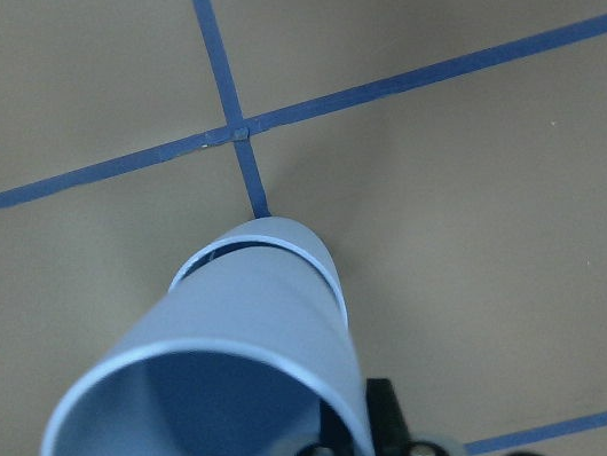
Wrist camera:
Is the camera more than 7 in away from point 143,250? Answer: yes
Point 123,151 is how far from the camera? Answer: about 322 mm
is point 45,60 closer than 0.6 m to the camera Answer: yes
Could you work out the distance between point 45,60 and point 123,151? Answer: about 68 mm
